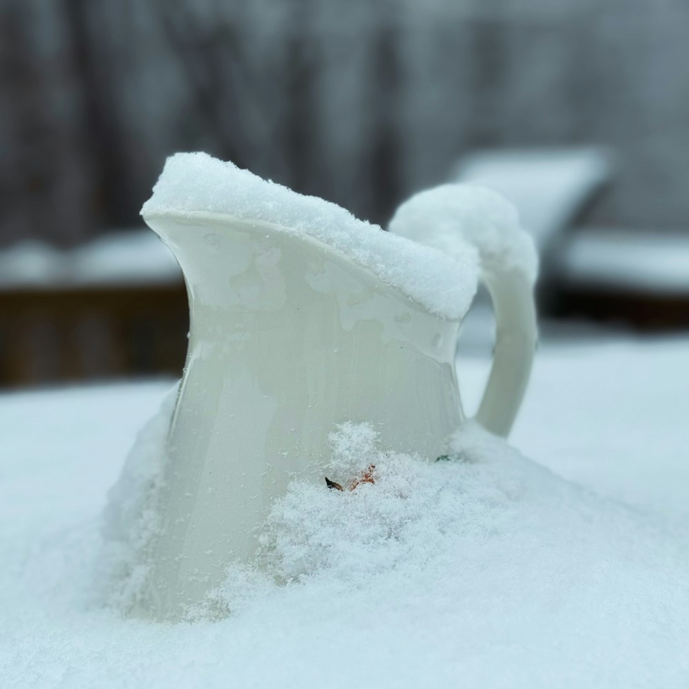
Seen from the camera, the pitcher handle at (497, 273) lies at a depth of 0.615 m.
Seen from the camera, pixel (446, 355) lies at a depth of 0.558 m.
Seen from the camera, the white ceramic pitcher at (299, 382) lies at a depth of 0.528 m.
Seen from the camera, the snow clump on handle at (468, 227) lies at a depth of 0.592 m.
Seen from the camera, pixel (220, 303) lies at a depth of 0.533 m.
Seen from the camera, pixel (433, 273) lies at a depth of 0.535 m.
